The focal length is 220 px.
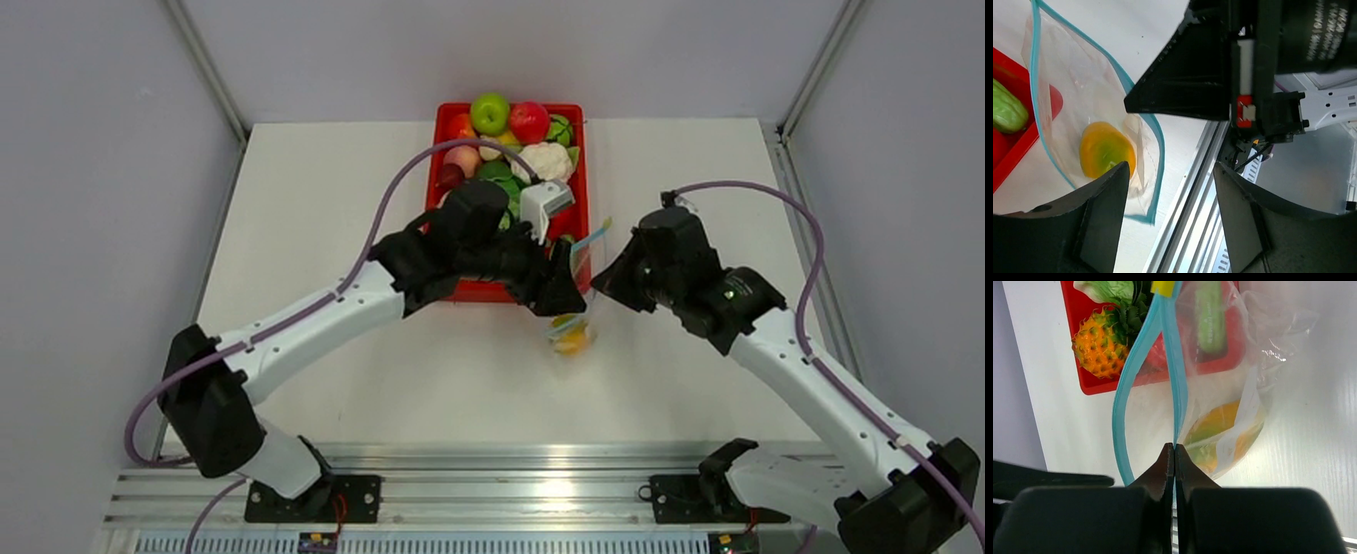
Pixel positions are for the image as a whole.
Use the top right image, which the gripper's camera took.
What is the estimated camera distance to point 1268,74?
0.113 meters

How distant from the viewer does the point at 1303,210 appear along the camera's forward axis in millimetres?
70

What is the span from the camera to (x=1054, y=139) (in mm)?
317

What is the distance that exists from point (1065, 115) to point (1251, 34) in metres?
0.296

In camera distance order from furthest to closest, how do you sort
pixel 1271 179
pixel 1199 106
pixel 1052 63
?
pixel 1271 179, pixel 1052 63, pixel 1199 106

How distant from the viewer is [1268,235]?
6.6cm

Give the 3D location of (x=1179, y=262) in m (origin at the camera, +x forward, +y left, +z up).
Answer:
(0.389, -0.006, -0.219)

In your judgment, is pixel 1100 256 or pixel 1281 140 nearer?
pixel 1100 256

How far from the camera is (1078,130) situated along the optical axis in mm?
334

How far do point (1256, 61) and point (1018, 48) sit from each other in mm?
346

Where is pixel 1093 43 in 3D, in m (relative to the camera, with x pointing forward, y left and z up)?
(0.365, 0.136, 0.158)

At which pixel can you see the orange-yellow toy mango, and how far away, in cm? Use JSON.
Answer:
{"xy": [1106, 150], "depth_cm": 24.6}

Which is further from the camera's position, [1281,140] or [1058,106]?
[1281,140]

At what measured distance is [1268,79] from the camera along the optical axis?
11.4cm

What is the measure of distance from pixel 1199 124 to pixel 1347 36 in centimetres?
34.8

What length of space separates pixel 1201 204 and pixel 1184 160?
9.3cm

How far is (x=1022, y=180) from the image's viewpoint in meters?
0.294

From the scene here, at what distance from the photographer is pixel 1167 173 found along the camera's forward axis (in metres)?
0.401
